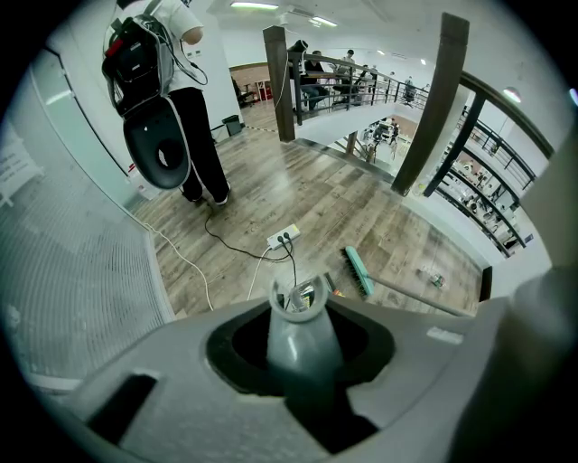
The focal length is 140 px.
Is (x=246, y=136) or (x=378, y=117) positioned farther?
(x=378, y=117)

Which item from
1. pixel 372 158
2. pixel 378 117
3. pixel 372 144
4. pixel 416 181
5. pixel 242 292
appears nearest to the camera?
pixel 242 292

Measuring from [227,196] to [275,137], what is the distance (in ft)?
3.98

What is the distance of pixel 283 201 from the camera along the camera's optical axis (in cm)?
103.6

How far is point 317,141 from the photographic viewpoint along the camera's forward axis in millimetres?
1926

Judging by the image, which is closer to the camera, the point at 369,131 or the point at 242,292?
the point at 242,292

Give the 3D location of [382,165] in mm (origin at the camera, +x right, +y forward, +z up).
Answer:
(2970, 3827, 2111)

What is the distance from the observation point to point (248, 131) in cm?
200.9

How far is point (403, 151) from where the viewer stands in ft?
14.31

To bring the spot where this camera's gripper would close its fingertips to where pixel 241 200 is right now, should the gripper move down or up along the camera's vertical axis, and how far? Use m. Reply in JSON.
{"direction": "up", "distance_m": 0.297}

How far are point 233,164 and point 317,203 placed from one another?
1137mm

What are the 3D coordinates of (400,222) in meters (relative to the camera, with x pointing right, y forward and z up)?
(0.783, 0.845, 0.047)

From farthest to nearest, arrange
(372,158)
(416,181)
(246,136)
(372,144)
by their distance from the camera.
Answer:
(372,144) → (372,158) → (246,136) → (416,181)

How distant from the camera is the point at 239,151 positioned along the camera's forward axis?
159.4 cm

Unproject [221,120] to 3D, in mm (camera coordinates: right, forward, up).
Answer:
(-1215, 1807, 1855)

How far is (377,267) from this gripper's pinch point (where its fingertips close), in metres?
0.79

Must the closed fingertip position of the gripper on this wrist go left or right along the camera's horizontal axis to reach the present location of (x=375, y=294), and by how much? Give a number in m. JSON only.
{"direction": "right", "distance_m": 0.438}

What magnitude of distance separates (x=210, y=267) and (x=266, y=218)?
0.51 metres

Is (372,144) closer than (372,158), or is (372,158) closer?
(372,158)

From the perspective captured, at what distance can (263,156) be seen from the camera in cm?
143.3

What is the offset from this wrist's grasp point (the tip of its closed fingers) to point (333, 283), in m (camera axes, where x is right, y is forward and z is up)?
(0.212, 0.585, -0.240)

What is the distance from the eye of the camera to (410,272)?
66.2 cm

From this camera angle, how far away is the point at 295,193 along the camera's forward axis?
106.9cm

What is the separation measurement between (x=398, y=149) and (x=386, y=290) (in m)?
6.65

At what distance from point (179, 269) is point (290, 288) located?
2.694 ft

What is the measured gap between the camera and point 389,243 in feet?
2.54

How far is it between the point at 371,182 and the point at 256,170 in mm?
1099
